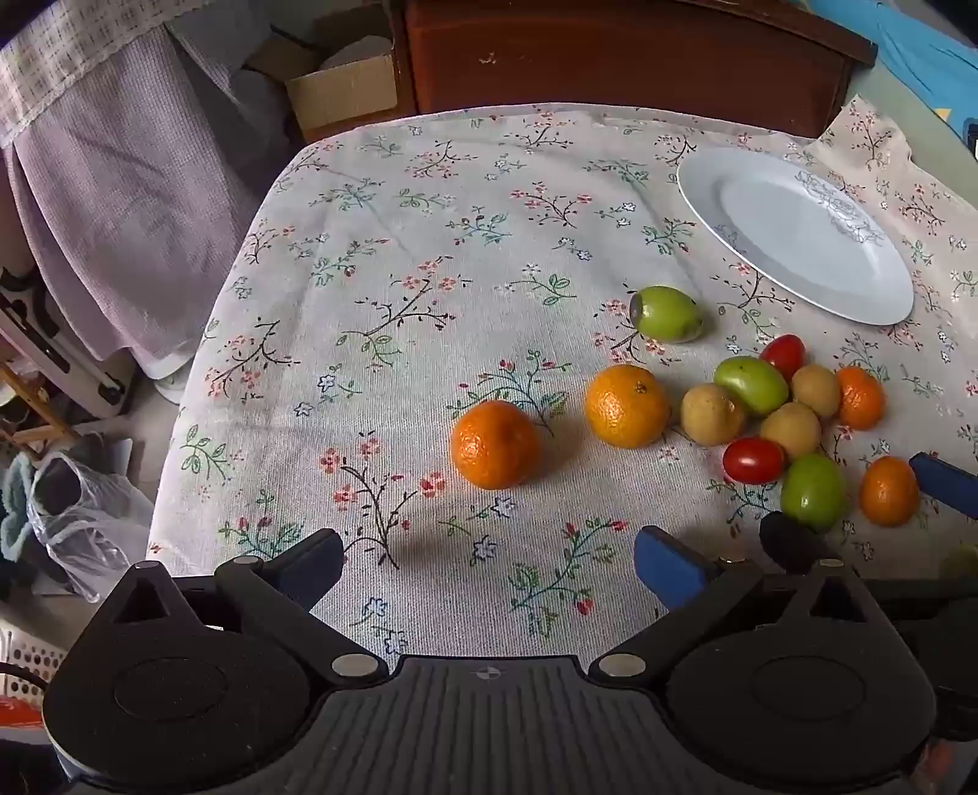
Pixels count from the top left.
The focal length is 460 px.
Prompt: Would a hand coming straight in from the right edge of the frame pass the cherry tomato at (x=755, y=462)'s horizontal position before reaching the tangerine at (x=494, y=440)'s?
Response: yes

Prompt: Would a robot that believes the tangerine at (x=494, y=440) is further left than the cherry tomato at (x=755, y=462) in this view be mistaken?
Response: no

